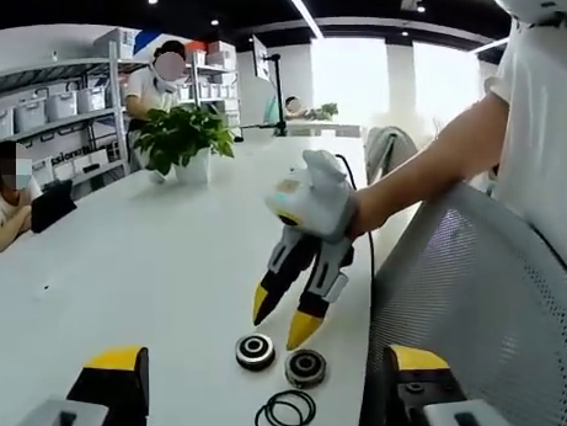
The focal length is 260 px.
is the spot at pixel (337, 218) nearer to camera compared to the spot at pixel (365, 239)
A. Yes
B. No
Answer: A
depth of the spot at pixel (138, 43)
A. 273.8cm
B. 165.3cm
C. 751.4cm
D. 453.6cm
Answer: A
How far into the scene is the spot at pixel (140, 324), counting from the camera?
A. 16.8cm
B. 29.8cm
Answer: B
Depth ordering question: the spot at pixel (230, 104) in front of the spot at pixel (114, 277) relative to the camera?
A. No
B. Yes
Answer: A
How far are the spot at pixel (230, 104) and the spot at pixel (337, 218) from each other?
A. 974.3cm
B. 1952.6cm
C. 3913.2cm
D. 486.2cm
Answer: D
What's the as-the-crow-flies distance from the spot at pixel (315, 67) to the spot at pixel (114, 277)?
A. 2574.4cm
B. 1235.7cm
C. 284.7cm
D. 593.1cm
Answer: D
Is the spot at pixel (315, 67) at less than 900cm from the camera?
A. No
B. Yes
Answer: B
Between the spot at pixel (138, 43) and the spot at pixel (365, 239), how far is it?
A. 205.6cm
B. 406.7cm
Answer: B
